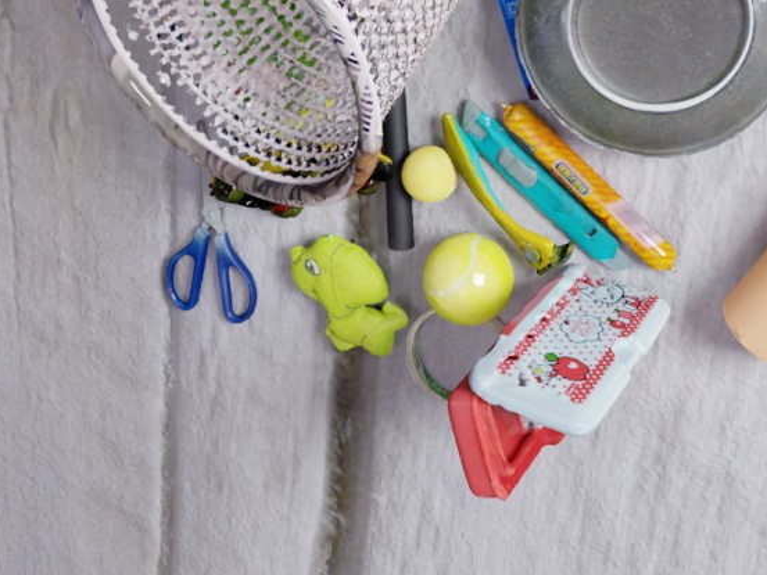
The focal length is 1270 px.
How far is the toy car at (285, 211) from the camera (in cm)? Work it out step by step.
Edges: (209, 195), (395, 169)
Physical size across the view ~ 13.7 cm
Size in the image = sqrt((395 - 209)**2 + (195 - 169)**2) = 188 px
Depth = focal length * physical size / size in the image = 1270 * 13.7 / 188 = 92.5 cm
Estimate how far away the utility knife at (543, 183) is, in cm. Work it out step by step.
Edges: (458, 108), (622, 269)
Physical size across the view ~ 16.0 cm
Size in the image = sqrt((622 - 458)**2 + (269 - 108)**2) = 230 px
Depth = focal length * physical size / size in the image = 1270 * 16.0 / 230 = 88.3 cm
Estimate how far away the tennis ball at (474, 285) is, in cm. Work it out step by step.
Edges: (468, 232), (468, 326)
Physical size across the view ~ 6.7 cm
Size in the image = 326 - 232 = 94 px
Depth = focal length * physical size / size in the image = 1270 * 6.7 / 94 = 90.5 cm
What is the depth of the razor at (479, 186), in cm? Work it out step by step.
Edges: (442, 123), (567, 259)
Physical size across the view ~ 12.9 cm
Size in the image = sqrt((567 - 442)**2 + (259 - 123)**2) = 185 px
Depth = focal length * physical size / size in the image = 1270 * 12.9 / 185 = 88.6 cm
